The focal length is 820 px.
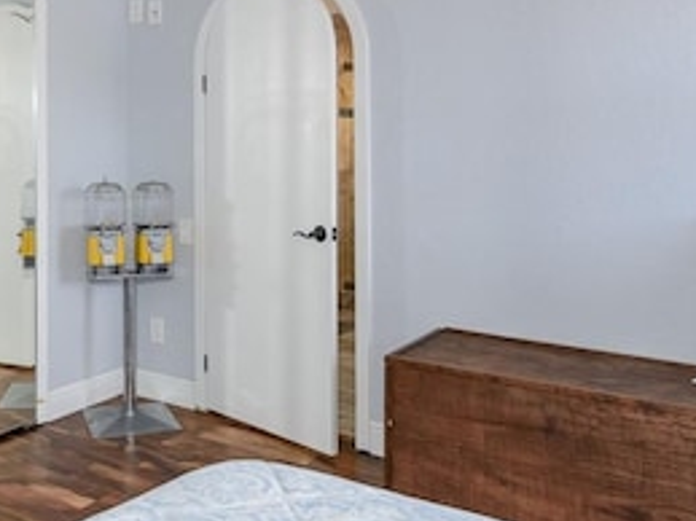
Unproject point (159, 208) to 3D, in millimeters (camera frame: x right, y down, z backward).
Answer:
(-939, -258, -3994)

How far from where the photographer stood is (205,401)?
157 inches

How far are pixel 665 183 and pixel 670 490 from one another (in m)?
1.01

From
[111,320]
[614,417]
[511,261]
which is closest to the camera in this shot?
[614,417]

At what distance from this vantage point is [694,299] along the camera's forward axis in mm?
3074

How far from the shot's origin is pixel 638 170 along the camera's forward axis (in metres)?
3.09

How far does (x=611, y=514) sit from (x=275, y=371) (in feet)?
4.86

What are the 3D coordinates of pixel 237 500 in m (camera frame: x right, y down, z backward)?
(-0.22, 0.45, -1.60)

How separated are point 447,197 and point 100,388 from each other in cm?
196

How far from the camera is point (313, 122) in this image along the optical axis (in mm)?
3468

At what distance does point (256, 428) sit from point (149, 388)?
672 millimetres

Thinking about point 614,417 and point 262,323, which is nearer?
point 614,417

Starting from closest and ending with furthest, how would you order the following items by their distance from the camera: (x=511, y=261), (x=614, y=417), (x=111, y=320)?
(x=614, y=417) → (x=511, y=261) → (x=111, y=320)

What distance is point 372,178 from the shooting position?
3.49m

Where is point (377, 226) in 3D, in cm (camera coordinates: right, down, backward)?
(10, -15, -350)

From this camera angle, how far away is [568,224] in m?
3.22

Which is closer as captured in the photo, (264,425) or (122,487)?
(122,487)

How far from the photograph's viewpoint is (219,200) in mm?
3797

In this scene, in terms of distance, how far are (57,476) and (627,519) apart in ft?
6.46

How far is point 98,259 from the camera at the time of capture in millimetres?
3612

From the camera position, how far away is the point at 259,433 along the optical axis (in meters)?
3.79

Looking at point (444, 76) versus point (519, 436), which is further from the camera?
point (444, 76)

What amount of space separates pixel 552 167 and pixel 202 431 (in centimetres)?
187
